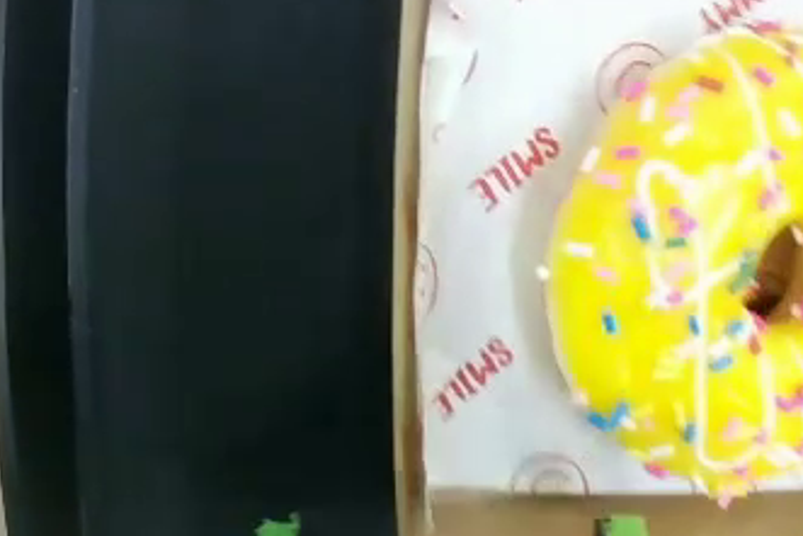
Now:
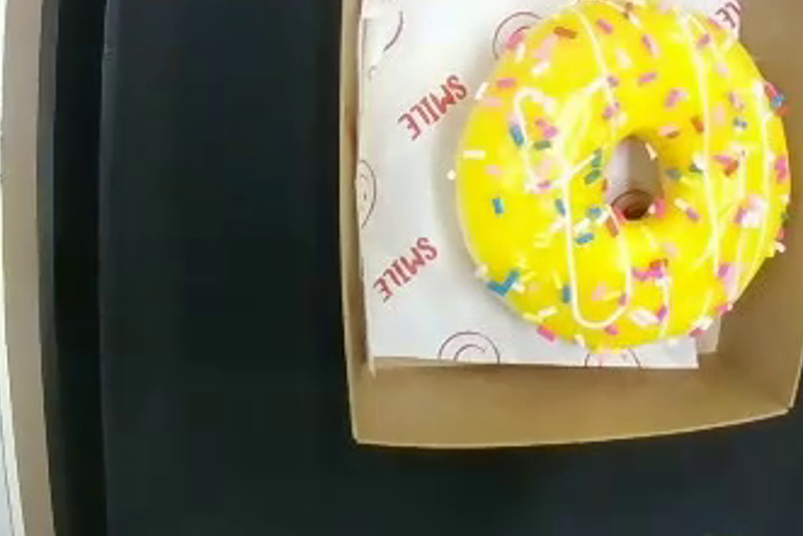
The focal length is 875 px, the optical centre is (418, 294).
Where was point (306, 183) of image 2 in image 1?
[348, 268]
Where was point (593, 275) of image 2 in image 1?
[726, 408]
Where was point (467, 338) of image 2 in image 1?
[546, 462]
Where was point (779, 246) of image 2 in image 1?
out of view
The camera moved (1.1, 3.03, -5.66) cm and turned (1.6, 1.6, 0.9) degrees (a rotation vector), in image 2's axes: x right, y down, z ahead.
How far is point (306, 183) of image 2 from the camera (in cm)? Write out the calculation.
Match in image 1: (348, 268)
Lens distortion: small
Corrected for the turn = (348, 268) rotated by (-1.6, -1.6, -0.9) degrees = (323, 294)
Shift in y = 294 - 183 = 111 px
Pixels from centre = 294 - 294 = 0 px
Depth = (focal length * move down - pixels from centre * move ahead) / shift = (875 * 3.03 - 0 * (-5.66)) / 111 = (2651.25 - 0) / 111 = 2651.25 / 111 = 23.9 cm
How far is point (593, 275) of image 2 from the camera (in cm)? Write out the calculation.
Match in image 1: (726, 408)
Lens distortion: too large to triangulate
Depth by eye ~ 21.5 cm
